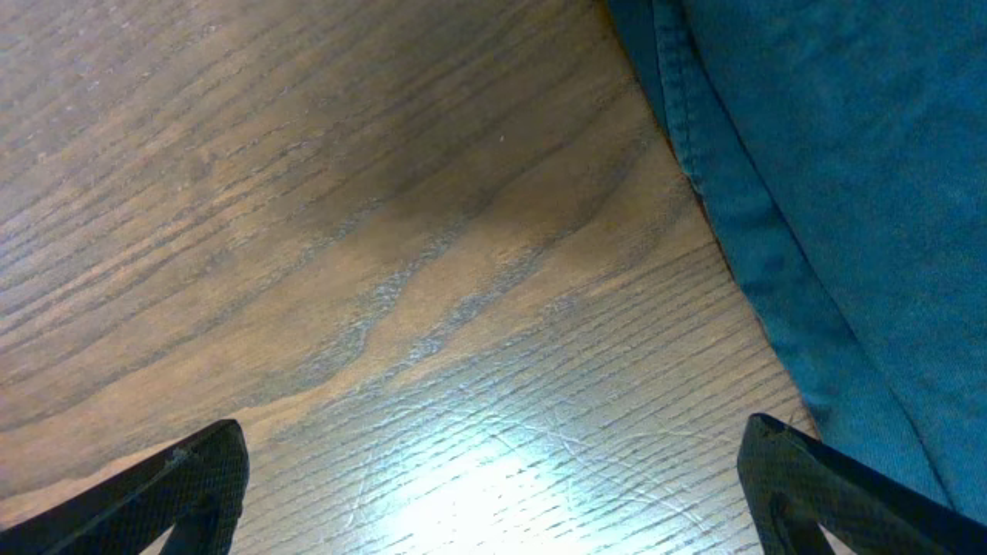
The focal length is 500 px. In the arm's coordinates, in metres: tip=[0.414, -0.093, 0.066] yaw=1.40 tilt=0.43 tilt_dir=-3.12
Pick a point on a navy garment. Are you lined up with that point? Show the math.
Navy garment: at (818, 94)
Spot straight below the gripper: (509, 376)
Gap right in the picture ≈ 0.096 m
Gap up in the picture ≈ 0.092 m
Picture right, in the arm's axes = (cos(yaw), sin(yaw)) = (cos(1.40), sin(1.40)) = (0.170, 0.985)
Picture up, in the arm's axes = (-sin(yaw), cos(yaw)) = (-0.985, 0.170)
Move = gap right · picture right + gap up · picture up = 0.096 · (0.170, 0.985) + 0.092 · (-0.985, 0.170) = (-0.074, 0.110) m
New position = tip + move = (0.414, -0.093) + (-0.074, 0.110) = (0.340, 0.017) m
Length of the move = √((-0.074)² + 0.110²) = 0.133 m
Lined up (within 0.02 m)? 0.133 ≥ 0.02, so no
